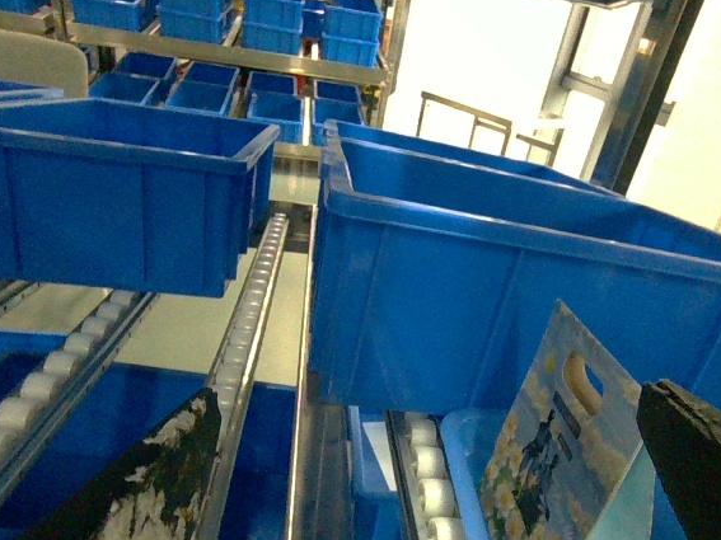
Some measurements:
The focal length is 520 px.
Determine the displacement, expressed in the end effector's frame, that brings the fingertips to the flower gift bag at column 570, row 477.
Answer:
0.086 metres to the right; 0.152 metres down; 0.105 metres forward
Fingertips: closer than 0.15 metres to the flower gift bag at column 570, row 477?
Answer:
Nope
